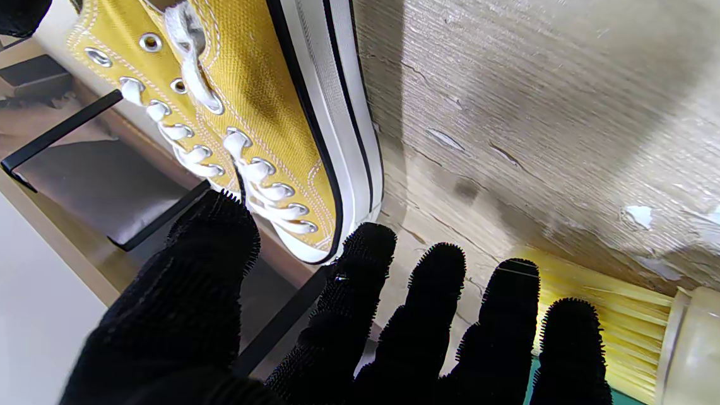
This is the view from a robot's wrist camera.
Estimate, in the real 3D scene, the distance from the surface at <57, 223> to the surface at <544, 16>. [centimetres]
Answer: 36.7 centimetres
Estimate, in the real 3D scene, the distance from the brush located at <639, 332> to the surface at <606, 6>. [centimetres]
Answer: 11.8 centimetres
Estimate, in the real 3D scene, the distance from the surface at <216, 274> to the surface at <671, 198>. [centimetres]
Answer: 12.2 centimetres
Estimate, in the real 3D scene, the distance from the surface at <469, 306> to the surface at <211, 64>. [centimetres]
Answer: 21.1 centimetres
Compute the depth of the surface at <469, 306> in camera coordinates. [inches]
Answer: 9.3 inches
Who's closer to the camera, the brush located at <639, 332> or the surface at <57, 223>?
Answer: the brush located at <639, 332>
